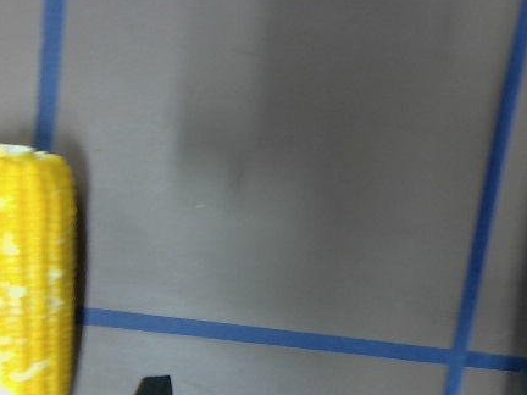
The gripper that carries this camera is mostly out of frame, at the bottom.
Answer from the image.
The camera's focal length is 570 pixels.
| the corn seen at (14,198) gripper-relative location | left by 14 centimetres, up by 4 centimetres and forward by 9 centimetres |
